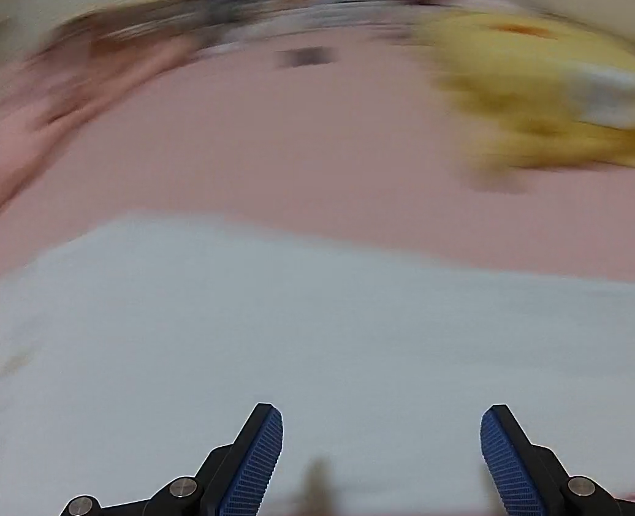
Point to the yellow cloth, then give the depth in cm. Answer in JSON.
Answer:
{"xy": [565, 94], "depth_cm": 26.2}

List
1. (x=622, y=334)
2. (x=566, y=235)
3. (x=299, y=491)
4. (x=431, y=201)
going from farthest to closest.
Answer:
(x=431, y=201) → (x=566, y=235) → (x=622, y=334) → (x=299, y=491)

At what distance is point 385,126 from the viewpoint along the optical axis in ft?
1.383

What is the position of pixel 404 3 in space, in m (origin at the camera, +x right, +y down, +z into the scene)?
(0.221, -0.793, 0.943)

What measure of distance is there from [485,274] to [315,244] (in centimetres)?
12.0

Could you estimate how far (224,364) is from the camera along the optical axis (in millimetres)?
189

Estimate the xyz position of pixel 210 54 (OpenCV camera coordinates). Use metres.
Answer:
(-0.388, -0.705, 1.126)

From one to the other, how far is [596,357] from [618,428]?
44 millimetres

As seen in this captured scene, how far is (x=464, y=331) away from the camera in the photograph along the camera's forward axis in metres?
0.185

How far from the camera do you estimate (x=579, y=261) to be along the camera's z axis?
0.706 ft

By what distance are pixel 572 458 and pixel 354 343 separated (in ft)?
0.408

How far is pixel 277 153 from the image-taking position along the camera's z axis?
1.323 feet

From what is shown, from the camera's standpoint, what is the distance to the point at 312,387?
176 millimetres

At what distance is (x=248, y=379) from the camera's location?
0.182m

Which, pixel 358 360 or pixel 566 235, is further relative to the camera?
pixel 566 235

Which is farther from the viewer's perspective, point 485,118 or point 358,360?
point 485,118

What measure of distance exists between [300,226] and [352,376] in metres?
0.146

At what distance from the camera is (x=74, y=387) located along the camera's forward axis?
0.200m
